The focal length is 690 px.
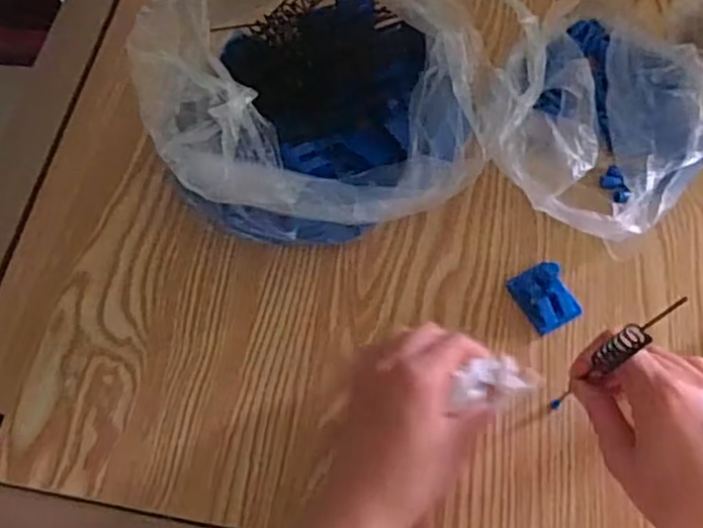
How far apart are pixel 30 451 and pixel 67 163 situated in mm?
228

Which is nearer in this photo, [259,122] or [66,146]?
[259,122]

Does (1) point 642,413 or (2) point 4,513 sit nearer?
(1) point 642,413

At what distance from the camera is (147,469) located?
1.517ft

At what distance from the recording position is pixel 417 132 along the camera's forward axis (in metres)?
0.492

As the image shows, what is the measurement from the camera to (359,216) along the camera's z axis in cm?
46.3

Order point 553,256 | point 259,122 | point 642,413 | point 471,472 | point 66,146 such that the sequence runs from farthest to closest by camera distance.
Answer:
point 66,146, point 553,256, point 471,472, point 259,122, point 642,413

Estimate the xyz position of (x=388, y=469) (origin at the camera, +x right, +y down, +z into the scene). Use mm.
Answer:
(19, 107, 376)

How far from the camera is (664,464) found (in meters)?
0.346

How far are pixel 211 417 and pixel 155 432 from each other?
39 millimetres

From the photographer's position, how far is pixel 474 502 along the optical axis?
44.6 cm

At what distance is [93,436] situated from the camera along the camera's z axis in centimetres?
47.3

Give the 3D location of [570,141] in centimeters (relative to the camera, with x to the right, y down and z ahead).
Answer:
(15.1, -8.6, 47.3)

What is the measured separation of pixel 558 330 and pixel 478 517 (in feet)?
0.437

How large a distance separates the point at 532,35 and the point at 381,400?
26.5 cm

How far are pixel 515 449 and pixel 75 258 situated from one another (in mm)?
348

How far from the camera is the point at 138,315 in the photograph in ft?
1.658

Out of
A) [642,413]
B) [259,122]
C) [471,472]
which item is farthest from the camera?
[471,472]

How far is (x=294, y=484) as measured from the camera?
17.94 inches

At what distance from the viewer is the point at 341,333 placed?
49.0 centimetres

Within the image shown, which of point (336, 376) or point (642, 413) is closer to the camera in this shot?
point (642, 413)

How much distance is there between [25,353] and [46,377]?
26 millimetres

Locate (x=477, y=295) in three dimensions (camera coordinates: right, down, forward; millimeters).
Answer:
(90, 21, 499)
